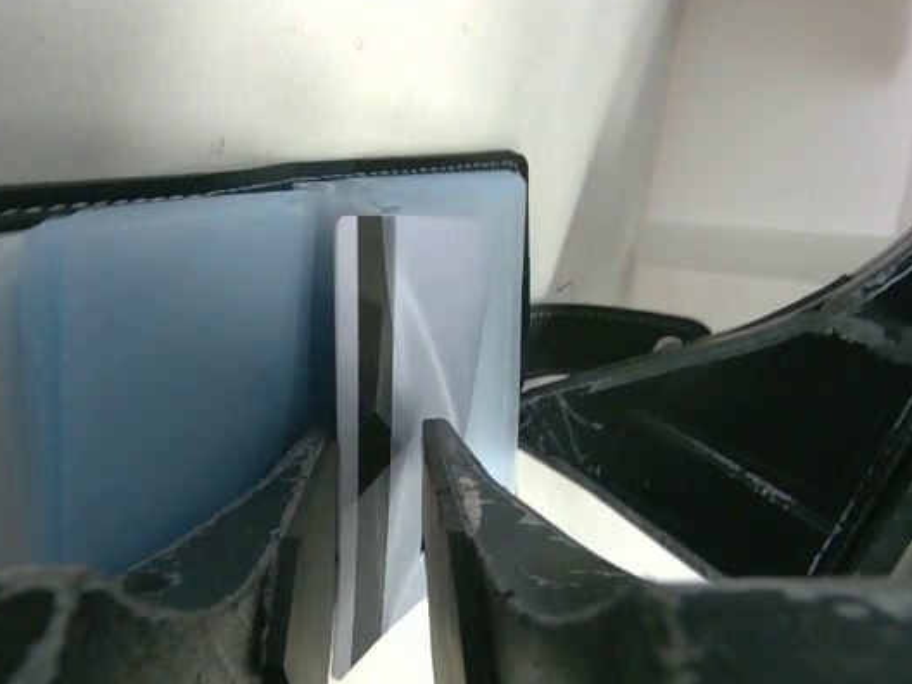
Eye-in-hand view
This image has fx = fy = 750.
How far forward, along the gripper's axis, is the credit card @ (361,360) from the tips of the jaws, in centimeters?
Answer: 0.5 cm.
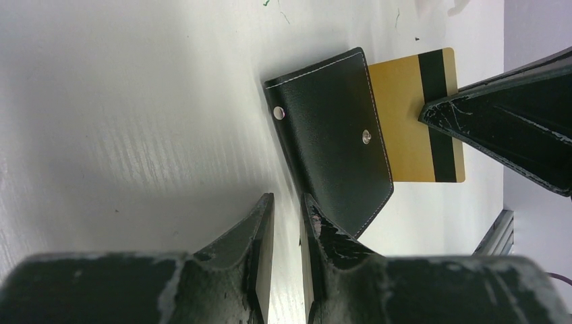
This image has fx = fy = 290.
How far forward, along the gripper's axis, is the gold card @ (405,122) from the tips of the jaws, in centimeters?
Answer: 5.7 cm.
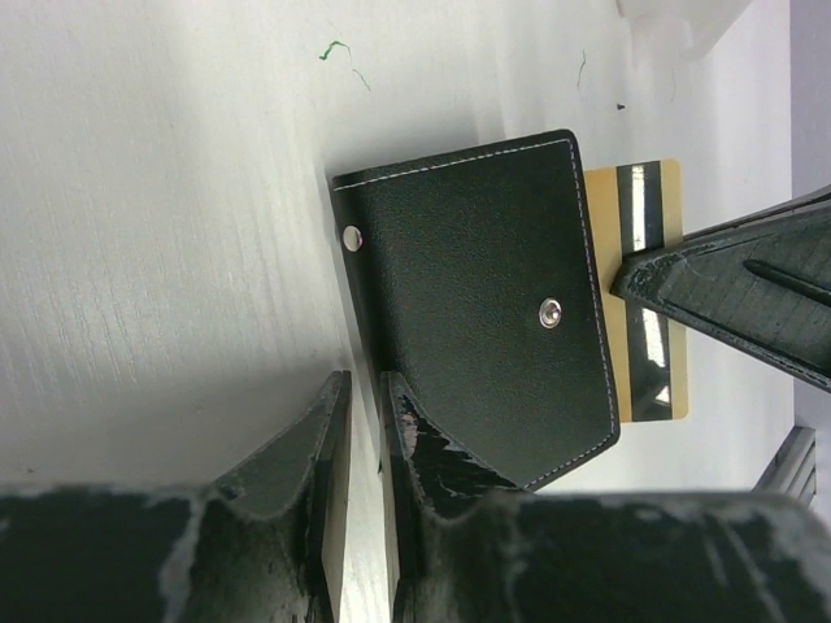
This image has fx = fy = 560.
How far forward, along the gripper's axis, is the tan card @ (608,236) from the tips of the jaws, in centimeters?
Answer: 4.8 cm.
